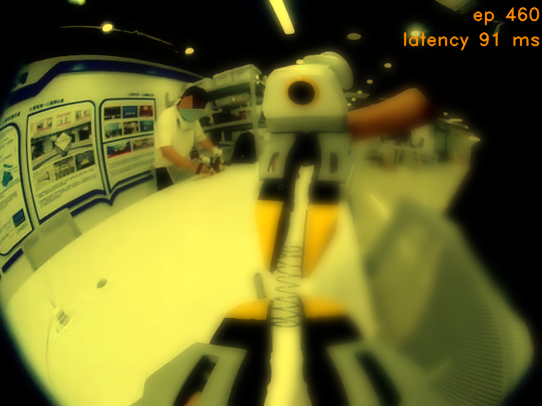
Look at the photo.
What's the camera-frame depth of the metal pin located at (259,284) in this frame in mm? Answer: 281 mm
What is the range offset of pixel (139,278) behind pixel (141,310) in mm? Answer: 88 mm
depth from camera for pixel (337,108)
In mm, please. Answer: 138 mm
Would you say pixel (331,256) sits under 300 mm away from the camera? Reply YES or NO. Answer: NO
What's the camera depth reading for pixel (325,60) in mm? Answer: 134 mm
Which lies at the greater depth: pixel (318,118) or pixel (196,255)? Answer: Pixel (196,255)
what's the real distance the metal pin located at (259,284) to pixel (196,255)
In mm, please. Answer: 231 mm
